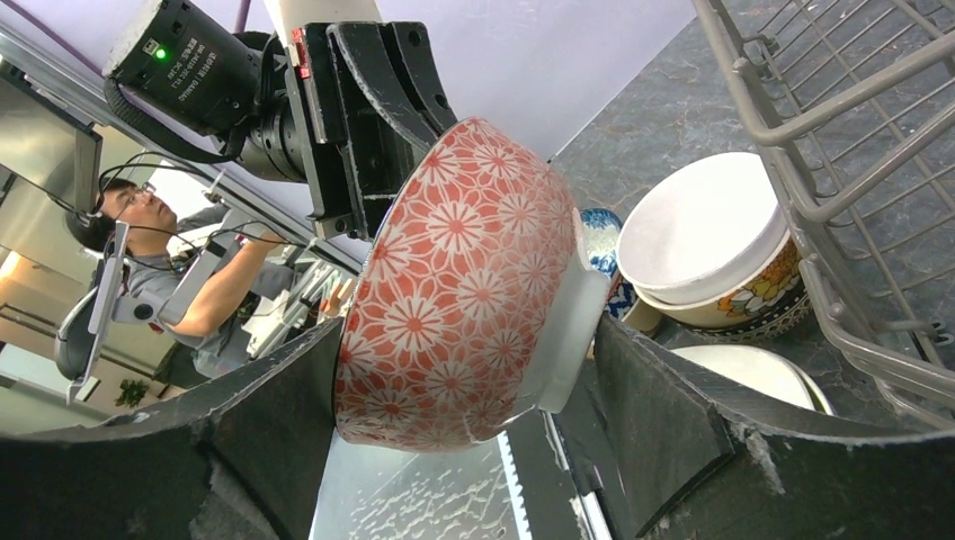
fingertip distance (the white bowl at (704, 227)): 0.213 metres.
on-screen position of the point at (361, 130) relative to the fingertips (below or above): Above.
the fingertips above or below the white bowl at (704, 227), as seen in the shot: Below.
